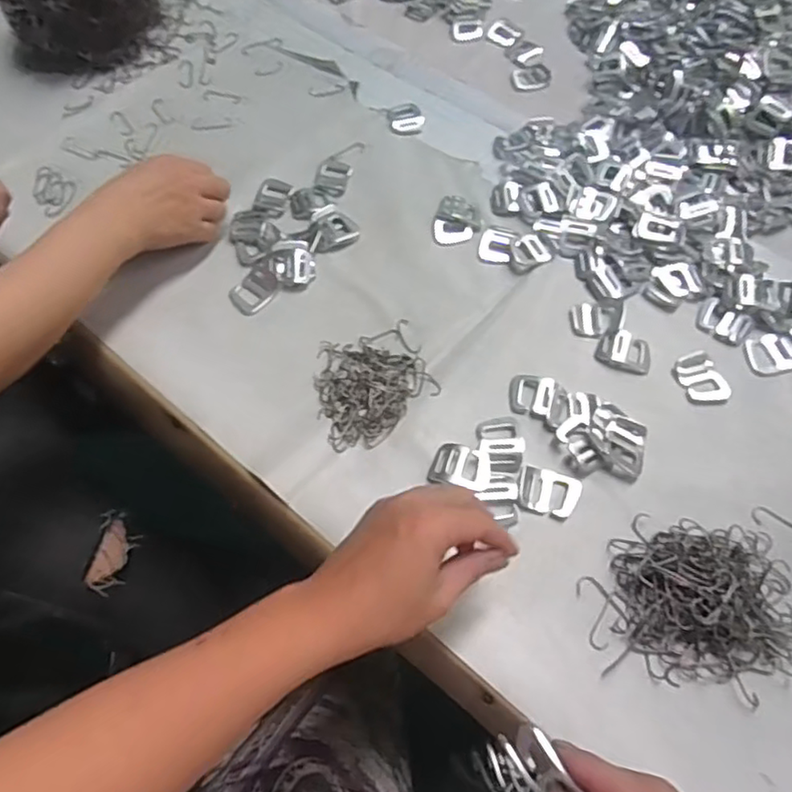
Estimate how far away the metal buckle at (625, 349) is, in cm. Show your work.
Edge pixels: (597, 344), (650, 365)
Real size: about 4.8 cm
Size in the image = sqrt((650 - 597)^2 + (365 - 344)^2) = 57 px
Focal length: about 630 px
Distance = focal length * real size / size in the image = 630 * 4.8 / 57 = 53.1 cm
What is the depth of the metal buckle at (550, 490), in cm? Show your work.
Edge pixels: (519, 480), (580, 497)
Real size: about 4.7 cm
Size in the image = sqrt((580 - 519)^2 + (497 - 480)^2) = 63 px
Distance = focal length * real size / size in the image = 630 * 4.7 / 63 = 47.0 cm
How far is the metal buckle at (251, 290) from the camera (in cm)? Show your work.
Edge pixels: (272, 273), (236, 309)
Real size: about 4.6 cm
Size in the image = sqrt((272 - 236)^2 + (309 - 273)^2) = 51 px
Distance = focal length * real size / size in the image = 630 * 4.6 / 51 = 56.8 cm
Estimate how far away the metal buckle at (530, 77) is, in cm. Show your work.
Edge pixels: (511, 83), (550, 73)
Real size: about 4.7 cm
Size in the image = sqrt((550 - 511)^2 + (83 - 73)^2) = 40 px
Distance = focal length * real size / size in the image = 630 * 4.7 / 40 = 74.0 cm
